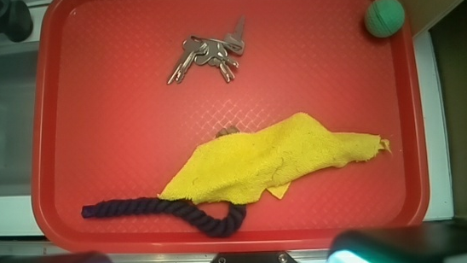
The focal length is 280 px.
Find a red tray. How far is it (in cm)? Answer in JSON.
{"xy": [50, 116], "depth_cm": 28.7}
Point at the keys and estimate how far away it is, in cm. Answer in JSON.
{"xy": [207, 56], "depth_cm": 30.3}
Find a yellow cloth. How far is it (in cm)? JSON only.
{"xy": [275, 164], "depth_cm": 27.7}
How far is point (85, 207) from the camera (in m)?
0.279
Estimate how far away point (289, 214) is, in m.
0.294
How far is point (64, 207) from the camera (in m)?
0.284
